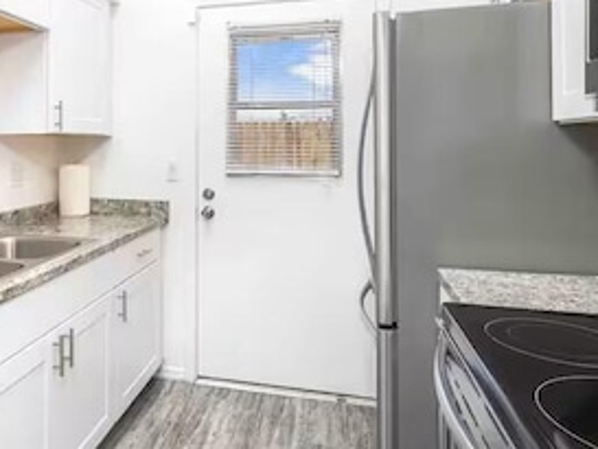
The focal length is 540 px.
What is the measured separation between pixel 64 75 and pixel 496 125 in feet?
6.11

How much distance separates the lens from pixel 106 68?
2.80 m

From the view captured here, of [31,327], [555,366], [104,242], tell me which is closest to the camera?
[555,366]

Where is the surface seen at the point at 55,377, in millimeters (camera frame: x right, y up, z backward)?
(-854, -517, -1816)

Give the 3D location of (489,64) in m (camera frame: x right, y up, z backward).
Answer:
(0.59, 0.54, -1.82)

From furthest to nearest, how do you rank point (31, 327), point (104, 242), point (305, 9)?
point (305, 9)
point (104, 242)
point (31, 327)

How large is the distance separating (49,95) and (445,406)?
6.58 feet

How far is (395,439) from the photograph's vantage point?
203 cm

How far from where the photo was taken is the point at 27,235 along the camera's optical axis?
2275 mm

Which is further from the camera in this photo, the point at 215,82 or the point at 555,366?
the point at 215,82

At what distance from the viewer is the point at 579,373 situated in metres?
1.15

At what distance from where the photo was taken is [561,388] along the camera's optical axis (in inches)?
42.5

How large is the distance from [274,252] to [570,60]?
1.74m

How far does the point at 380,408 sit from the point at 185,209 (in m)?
1.47

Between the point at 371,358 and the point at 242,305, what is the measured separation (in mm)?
702

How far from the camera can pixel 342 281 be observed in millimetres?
2957

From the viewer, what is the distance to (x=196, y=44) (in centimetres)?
283

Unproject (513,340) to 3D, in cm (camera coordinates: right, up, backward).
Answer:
(43, -23, -130)

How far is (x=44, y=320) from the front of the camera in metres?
1.71

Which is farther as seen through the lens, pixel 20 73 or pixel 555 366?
pixel 20 73

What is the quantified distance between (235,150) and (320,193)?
508 millimetres

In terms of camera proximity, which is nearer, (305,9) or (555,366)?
(555,366)

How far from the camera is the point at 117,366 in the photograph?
2.40m
